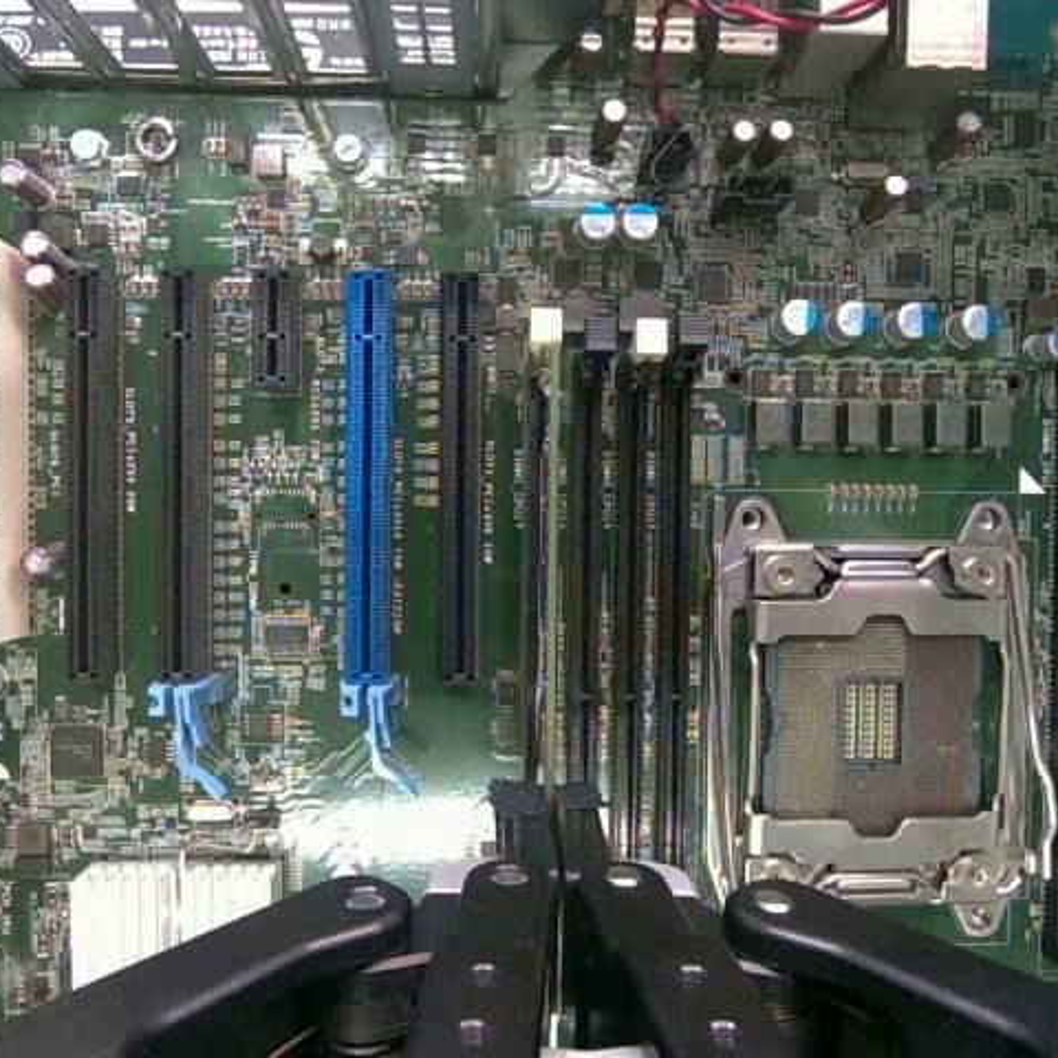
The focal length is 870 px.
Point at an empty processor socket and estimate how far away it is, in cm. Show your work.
Position in the image: (876, 706)
Opposite edges: (706, 711), (1036, 721)
Size in the image = √((1036 − 706)² + (721 − 711)²) = 330 px
Real size ≈ 7.8 cm
Distance from the camera = focal length × real size / size in the image = 870 × 7.8 / 330 = 20.6 cm
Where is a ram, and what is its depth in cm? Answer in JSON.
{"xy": [556, 574], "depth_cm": 19.4}
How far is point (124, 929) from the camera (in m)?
0.190
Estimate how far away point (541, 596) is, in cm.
19.8
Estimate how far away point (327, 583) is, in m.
0.199
